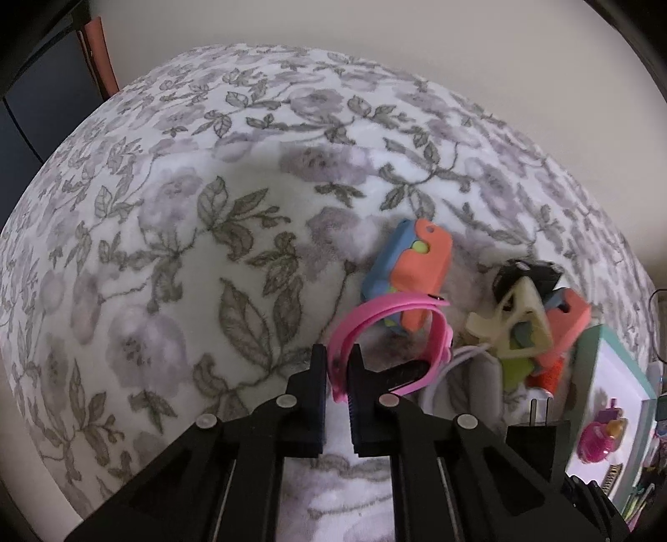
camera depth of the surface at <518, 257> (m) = 0.173
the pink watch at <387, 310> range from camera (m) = 0.106
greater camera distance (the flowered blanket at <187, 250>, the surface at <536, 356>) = flowered blanket at <187, 250>
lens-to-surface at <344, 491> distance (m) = 0.112
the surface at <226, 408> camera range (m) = 0.124
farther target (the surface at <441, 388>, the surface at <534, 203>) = surface at <534, 203>
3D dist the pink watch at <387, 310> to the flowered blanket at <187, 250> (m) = 0.138
